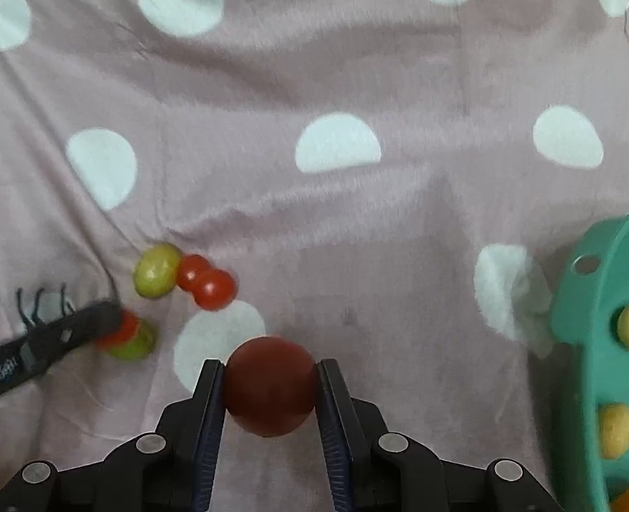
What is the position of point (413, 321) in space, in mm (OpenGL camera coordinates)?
(57, -37, -216)

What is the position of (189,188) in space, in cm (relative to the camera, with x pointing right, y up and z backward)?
(-9.7, 5.4, -29.2)

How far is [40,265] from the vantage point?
279 mm

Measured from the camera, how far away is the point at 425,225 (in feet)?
0.78

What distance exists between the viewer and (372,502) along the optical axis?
0.215ft

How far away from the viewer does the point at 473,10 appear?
0.808 ft

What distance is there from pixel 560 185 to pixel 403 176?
0.13 metres

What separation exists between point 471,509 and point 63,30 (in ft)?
1.30

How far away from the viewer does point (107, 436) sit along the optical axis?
219mm

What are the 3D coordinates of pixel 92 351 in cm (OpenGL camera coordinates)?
(-16.3, -7.1, -24.9)

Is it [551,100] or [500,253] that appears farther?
[551,100]

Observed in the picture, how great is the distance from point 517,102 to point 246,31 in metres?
0.23

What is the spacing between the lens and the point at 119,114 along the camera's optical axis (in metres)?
0.28

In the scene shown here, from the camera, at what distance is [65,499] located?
0.184ft

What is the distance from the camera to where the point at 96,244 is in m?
0.29

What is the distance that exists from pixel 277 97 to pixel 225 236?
12.0 centimetres

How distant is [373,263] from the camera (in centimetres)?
24.6

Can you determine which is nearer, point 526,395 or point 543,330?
point 526,395

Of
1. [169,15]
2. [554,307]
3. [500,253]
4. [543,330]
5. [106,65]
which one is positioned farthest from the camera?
[106,65]

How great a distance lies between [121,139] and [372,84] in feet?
0.69

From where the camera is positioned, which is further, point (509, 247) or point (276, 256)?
point (276, 256)

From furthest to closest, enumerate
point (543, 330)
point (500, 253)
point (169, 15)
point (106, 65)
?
point (106, 65), point (169, 15), point (500, 253), point (543, 330)

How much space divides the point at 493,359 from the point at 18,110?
41.6cm
